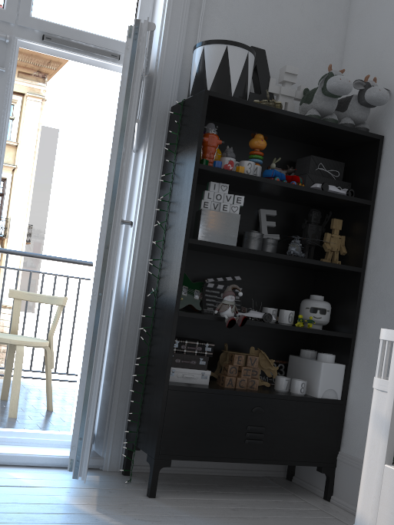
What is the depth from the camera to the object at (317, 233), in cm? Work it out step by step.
Opposite edges: (320, 210), (306, 257)
Physical size parallel to the image plane ≈ 23.2 cm
Size in the image = √((320 - 306)² + (257 - 210)²) = 49 px
Focal length ≈ 680 px
Depth = focal length · physical size / size in the image = 680 · 23.2 / 49 = 322.0 cm
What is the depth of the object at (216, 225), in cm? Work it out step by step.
Opposite edges: (199, 223), (238, 230)
Physical size parallel to the image plane ≈ 16.9 cm
Size in the image = √((238 - 199)² + (230 - 223)²) = 40 px
Depth = focal length · physical size / size in the image = 680 · 16.9 / 40 = 287.3 cm
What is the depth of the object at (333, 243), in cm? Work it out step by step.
Opposite edges: (335, 218), (334, 263)
Physical size parallel to the image plane ≈ 21.0 cm
Size in the image = √((335 - 334)² + (263 - 218)²) = 45 px
Depth = focal length · physical size / size in the image = 680 · 21.0 / 45 = 317.3 cm
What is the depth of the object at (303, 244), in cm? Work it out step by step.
Opposite edges: (262, 241), (345, 253)
Physical size parallel to the image plane ≈ 38.5 cm
Size in the image = √((345 - 262)² + (253 - 241)²) = 84 px
Depth = focal length · physical size / size in the image = 680 · 38.5 / 84 = 311.7 cm
